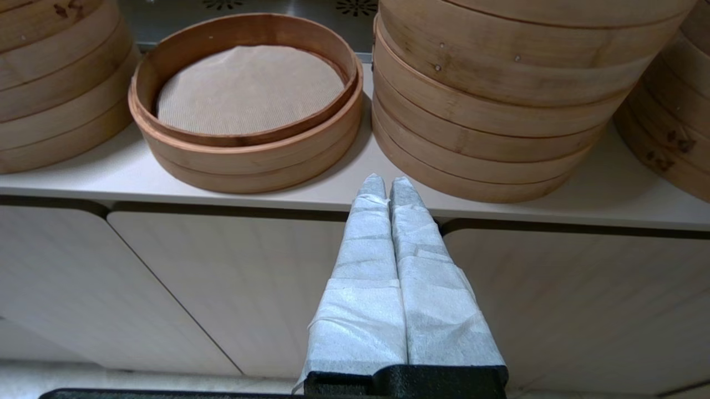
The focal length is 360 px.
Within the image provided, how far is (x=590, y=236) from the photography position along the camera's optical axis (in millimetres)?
423

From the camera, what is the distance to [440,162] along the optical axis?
38.2 cm

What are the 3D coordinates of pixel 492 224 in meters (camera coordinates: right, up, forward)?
(0.161, -0.023, 0.424)

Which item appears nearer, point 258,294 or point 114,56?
point 114,56

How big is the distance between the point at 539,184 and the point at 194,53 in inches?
19.08

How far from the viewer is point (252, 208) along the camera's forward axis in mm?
437

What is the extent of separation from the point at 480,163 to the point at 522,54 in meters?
0.12

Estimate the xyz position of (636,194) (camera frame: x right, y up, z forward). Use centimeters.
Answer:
(32.3, 1.2, 41.2)

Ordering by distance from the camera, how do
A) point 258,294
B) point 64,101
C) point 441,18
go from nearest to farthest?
1. point 441,18
2. point 64,101
3. point 258,294

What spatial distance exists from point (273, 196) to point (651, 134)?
447 mm

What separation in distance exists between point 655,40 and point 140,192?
510mm

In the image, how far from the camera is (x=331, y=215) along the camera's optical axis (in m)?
0.43

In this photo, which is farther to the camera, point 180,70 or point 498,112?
point 180,70

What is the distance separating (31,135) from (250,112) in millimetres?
244

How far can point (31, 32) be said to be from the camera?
0.35 meters

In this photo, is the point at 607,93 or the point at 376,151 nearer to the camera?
the point at 607,93

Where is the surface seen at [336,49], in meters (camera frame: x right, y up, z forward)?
(-0.026, 0.213, 0.494)

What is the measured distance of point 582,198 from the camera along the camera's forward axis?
411 millimetres

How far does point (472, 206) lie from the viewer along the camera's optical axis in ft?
1.33

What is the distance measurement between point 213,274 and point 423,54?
0.46 meters

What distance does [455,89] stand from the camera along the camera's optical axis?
1.038 feet

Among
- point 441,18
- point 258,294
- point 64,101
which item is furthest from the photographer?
point 258,294

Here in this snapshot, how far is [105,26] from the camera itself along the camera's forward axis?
1.347 ft
